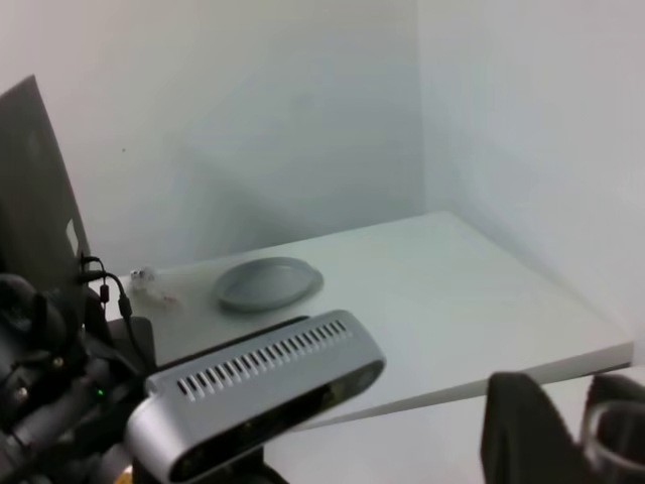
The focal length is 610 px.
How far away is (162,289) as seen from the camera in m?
1.054

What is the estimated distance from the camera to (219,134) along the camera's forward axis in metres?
1.167

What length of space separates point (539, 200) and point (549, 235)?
5.3 cm

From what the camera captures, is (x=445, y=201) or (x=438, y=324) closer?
(x=438, y=324)

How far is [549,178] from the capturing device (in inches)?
33.79

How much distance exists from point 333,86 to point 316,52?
68mm

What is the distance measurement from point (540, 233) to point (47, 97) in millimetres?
855

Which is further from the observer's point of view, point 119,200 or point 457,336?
point 119,200

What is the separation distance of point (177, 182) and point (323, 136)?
0.297 meters

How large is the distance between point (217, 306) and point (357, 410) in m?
0.352

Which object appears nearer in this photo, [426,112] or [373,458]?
[373,458]

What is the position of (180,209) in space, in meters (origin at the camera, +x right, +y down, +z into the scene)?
(-0.260, -0.101, 1.219)

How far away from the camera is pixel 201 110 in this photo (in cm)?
114.0

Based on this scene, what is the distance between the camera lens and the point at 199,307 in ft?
3.217

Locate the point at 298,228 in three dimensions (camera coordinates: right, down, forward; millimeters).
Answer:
(-27, -67, 1288)

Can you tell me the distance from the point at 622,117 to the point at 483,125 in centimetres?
33.1

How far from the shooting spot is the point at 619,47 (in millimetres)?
670

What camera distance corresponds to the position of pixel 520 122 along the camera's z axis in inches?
35.21

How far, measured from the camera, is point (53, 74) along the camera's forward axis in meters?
1.068

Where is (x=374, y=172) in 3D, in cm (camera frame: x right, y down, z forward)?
(13.0, -18.0, 126.6)

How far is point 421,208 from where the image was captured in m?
1.325
